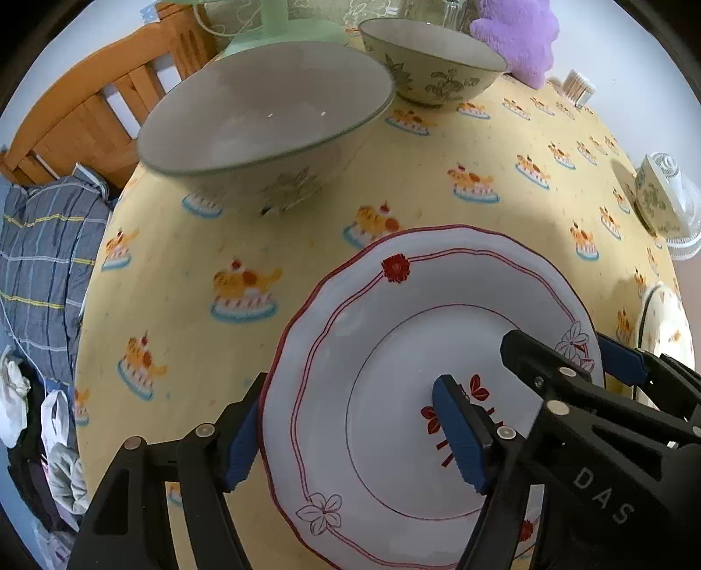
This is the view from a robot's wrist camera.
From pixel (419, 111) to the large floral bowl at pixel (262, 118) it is fourteen centimetres.
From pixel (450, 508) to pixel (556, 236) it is twenty centimetres.
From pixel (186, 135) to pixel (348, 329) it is thirteen centimetres.
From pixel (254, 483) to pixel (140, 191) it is twenty-two centimetres.
